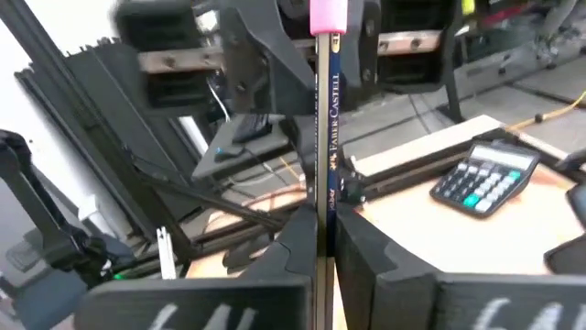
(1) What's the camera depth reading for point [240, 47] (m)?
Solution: It's about 0.15m away.
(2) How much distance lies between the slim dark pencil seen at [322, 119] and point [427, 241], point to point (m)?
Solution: Somewhere around 0.45m.
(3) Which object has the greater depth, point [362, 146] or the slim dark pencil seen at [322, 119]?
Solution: Point [362, 146].
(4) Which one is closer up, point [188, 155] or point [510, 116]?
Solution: That would be point [510, 116].
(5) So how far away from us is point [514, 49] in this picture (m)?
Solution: 3.14m.
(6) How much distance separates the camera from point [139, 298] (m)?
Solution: About 0.03m.
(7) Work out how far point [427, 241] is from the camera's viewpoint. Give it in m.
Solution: 0.47m.
